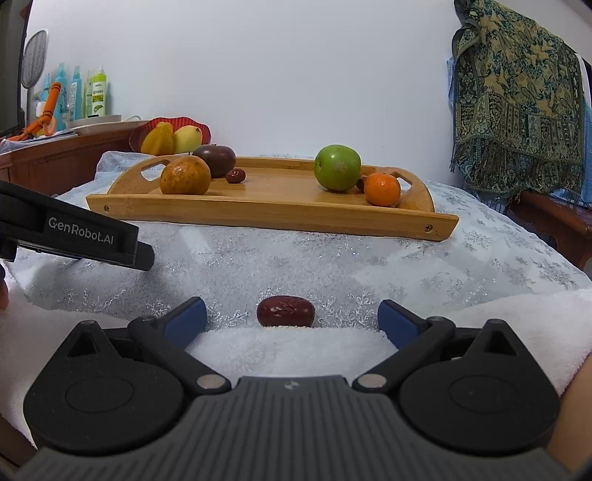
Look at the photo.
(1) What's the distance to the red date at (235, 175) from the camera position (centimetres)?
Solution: 35 centimetres.
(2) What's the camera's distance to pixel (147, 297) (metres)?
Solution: 0.16 metres.
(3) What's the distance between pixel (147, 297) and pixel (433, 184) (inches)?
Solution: 24 inches.
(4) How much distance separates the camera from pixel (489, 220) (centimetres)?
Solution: 34 centimetres.
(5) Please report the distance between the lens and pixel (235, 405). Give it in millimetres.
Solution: 49 millimetres.
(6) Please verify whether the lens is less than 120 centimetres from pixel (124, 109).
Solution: Yes.
